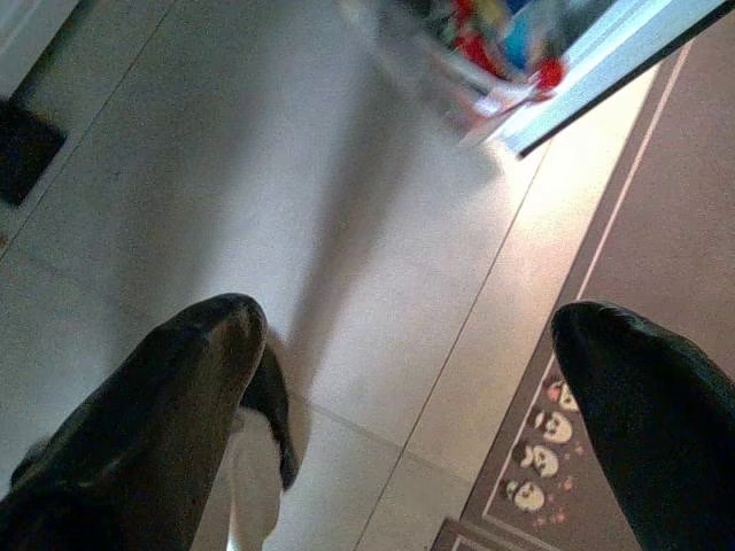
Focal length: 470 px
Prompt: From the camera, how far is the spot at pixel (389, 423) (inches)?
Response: Depth: 24.8 inches.

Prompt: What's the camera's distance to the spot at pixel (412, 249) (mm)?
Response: Maybe 653 millimetres.

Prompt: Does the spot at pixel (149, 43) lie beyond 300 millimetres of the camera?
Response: Yes.

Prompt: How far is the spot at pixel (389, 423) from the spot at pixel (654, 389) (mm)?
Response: It comes to 590 millimetres.

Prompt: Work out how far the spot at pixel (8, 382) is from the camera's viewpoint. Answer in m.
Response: Its depth is about 0.569 metres.

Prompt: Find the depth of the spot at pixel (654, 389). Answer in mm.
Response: It's roughly 70 millimetres from the lens.

